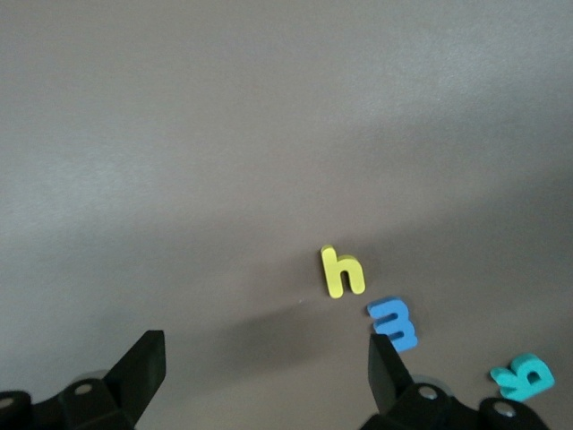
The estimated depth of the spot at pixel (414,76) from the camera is 20.8 centimeters.
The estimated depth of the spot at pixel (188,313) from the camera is 23.4 centimeters.
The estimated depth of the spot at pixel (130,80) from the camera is 21.0 centimeters.
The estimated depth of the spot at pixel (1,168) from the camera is 22.0 centimeters.
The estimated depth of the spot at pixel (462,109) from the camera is 21.1 centimeters.
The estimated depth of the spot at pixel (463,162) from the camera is 21.6 centimeters.
